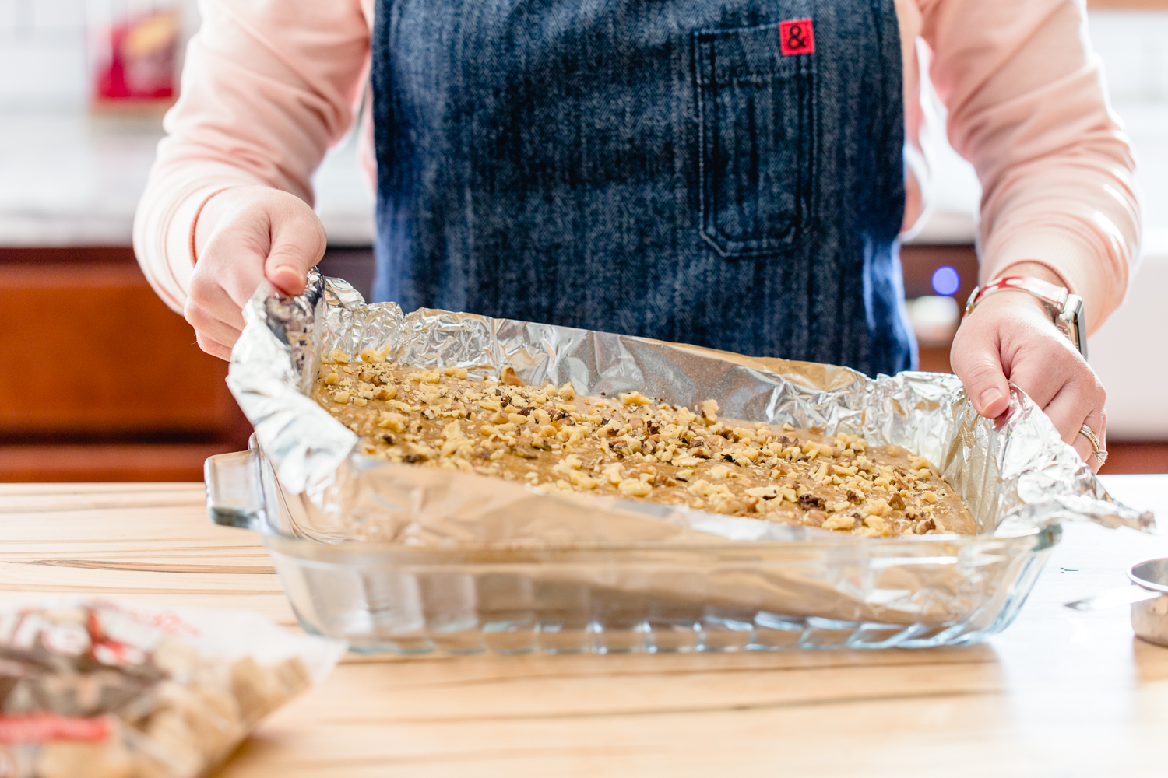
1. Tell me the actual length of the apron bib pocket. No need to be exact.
around 133 millimeters
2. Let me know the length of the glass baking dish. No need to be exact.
around 321 millimeters
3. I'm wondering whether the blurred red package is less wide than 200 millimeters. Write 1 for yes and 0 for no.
1
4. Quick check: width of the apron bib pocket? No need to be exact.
around 67 millimeters
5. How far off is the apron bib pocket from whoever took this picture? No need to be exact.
around 822 millimeters
